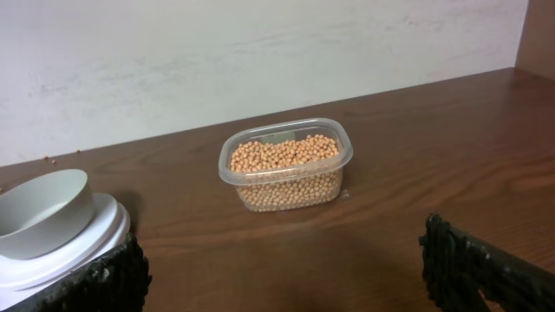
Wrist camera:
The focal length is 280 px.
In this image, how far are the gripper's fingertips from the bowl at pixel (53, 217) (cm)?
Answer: 30.3 centimeters
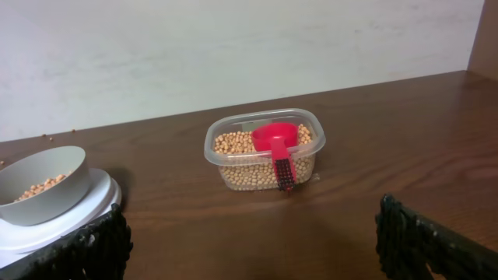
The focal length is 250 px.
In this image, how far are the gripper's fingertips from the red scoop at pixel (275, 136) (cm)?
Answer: 25.7 centimeters
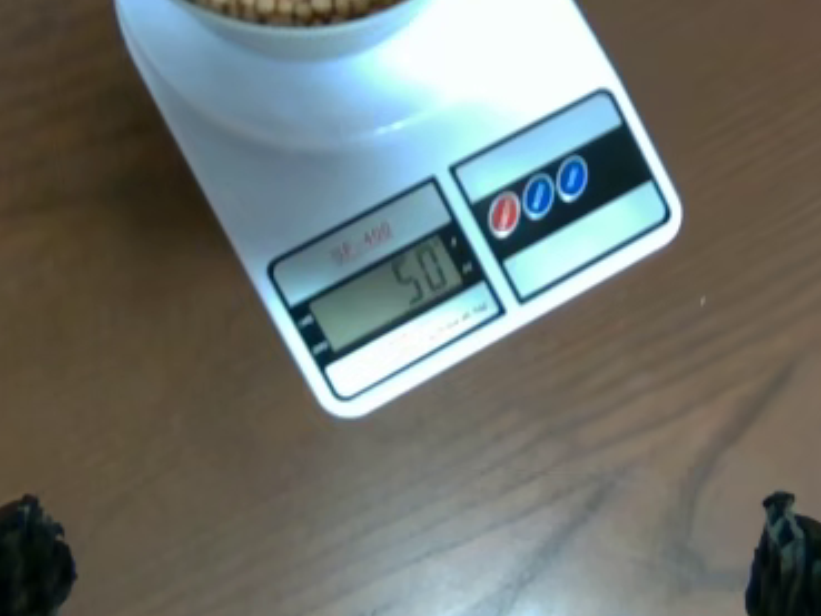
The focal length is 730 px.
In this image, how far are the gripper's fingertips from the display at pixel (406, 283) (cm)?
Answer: 16.4 centimeters
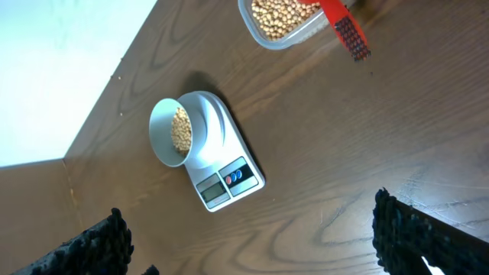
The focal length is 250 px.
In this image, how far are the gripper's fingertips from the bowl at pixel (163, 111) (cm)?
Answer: 39.9 centimeters
